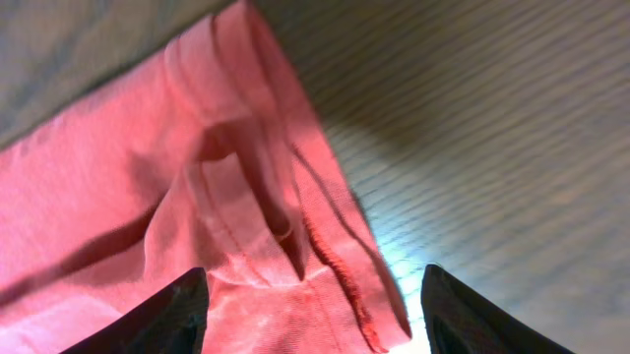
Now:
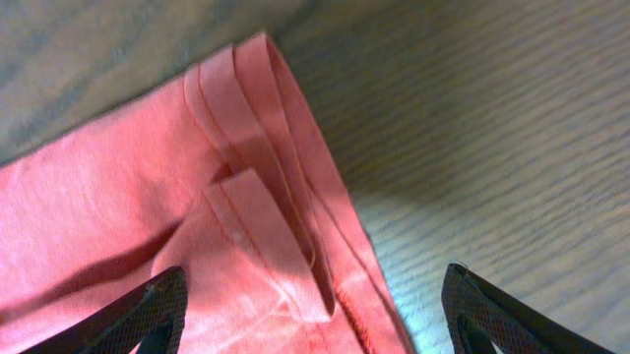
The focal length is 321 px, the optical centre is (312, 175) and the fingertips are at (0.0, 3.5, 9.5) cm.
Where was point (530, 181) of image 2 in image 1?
[535, 114]
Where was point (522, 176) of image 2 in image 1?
[527, 109]
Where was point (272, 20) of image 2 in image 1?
out of view
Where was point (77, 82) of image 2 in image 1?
[64, 39]
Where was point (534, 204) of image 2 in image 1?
[539, 138]
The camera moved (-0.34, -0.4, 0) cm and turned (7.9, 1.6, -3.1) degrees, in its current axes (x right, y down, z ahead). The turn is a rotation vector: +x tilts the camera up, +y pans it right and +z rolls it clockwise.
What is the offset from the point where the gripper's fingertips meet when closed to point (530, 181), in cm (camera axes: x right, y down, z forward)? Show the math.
In image 1: (535, 114)
Lens distortion: small
Corrected for the turn = (535, 114) rotated by (-7.9, -1.6, 3.1) degrees = (521, 171)
Shift in y = 171 − 181 = -10 px
Pixels from centre = 171 − 175 = -4 px
Depth = (focal length × move down − pixels from centre × move ahead) / shift = (321 × (-0.4) − (-4) × 0) / (-10) = (-128.4 − 0) / (-10) = -128.4 / (-10) = 12.8 cm
Right of the camera = (x − centre x) × depth / focal length = (530 − 312) × 12.8 / 321 = 8.7 cm
Down from the camera = (y − centre y) × depth / focal length = (181 − 175) × 12.8 / 321 = 0.2 cm
From the fingertips = (right, down, depth) − fingertips = (8.7, 0.2, 12.8) − (0.0, 3.5, 9.5) = (8.7, -3.3, 3.3) cm
Between the fingers? no
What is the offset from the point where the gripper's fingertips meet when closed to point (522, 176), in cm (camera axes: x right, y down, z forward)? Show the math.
In image 1: (527, 109)
Lens distortion: small
Corrected for the turn = (527, 109) rotated by (-7.9, -1.6, 3.1) degrees = (513, 166)
Shift in y = 166 − 176 = -10 px
Pixels from centre = 166 − 175 = -9 px
Depth = (focal length × move down − pixels from centre × move ahead) / shift = (321 × (-0.4) − (-9) × 0) / (-10) = (-128.4 − 0) / (-10) = -128.4 / (-10) = 12.8 cm
Right of the camera = (x − centre x) × depth / focal length = (522 − 312) × 12.8 / 321 = 8.4 cm
Down from the camera = (y − centre y) × depth / focal length = (176 − 175) × 12.8 / 321 = 0.0 cm
From the fingertips = (right, down, depth) − fingertips = (8.4, 0.0, 12.8) − (0.0, 3.5, 9.5) = (8.4, -3.5, 3.3) cm
Between the fingers? no
